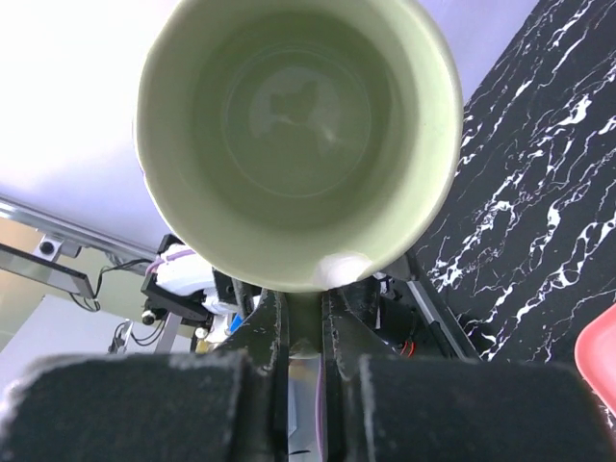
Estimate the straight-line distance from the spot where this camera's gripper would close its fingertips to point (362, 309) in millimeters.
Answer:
363

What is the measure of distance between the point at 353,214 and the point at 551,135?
468 mm

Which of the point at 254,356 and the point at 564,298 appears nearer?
the point at 254,356

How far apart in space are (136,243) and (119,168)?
6.62 inches

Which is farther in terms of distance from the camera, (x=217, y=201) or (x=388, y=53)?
(x=217, y=201)

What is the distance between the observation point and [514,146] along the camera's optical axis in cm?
52.9

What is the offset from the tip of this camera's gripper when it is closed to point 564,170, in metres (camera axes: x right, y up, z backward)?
(0.301, 0.095, -0.292)

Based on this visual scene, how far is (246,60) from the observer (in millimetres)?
128

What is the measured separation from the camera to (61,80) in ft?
2.008

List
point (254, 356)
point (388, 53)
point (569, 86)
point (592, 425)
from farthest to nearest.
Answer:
point (569, 86) → point (388, 53) → point (254, 356) → point (592, 425)

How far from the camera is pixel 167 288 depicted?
0.533 m

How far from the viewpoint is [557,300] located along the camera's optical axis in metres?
0.389

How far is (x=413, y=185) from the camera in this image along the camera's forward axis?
11.6cm

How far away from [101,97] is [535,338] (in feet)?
2.376

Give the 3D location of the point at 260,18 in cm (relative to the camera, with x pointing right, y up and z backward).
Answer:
(-1.5, 6.4, -11.1)

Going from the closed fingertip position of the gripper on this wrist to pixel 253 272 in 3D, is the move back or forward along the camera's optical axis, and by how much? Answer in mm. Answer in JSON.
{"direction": "back", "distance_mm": 36}

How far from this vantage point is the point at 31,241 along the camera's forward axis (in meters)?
0.718

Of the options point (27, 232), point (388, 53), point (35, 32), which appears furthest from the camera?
point (27, 232)

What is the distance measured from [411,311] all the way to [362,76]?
48.4cm

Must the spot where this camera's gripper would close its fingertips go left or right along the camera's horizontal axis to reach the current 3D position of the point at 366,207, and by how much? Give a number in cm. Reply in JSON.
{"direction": "right", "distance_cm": 2.1}

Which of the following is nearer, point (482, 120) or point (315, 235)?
point (315, 235)

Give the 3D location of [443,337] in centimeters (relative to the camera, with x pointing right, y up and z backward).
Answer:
(17.6, -13.7, -50.4)

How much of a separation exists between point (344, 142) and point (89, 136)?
2.222 ft

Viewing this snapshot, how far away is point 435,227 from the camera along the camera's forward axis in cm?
61.8

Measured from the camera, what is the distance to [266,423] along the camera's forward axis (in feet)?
0.183

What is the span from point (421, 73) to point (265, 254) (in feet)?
0.233

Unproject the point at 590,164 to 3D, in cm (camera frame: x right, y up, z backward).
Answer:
(31.0, 7.9, -41.5)
